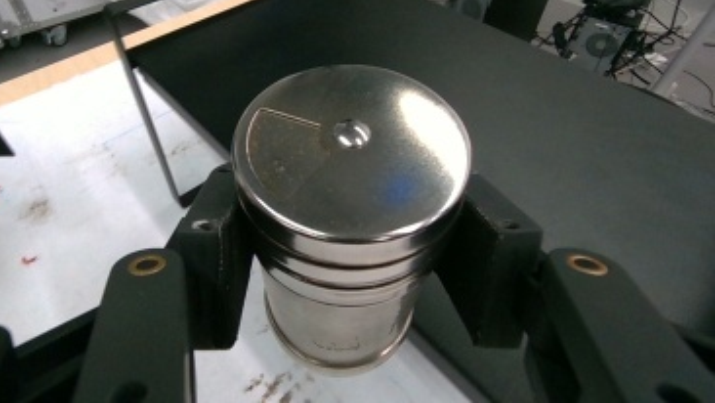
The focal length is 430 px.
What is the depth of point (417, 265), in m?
0.07
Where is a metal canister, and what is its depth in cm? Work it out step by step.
Position in the image: (350, 145)
Opposite edges: (235, 172), (438, 253)
Size in pixels = sqrt((438 - 235)^2 + (253 - 172)^2) = 219 px
Physical size ≈ 3.6 cm
Depth = focal length * physical size / size in pixels = 430 * 3.6 / 219 = 7.1 cm
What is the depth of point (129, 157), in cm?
42.1
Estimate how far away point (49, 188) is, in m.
0.40
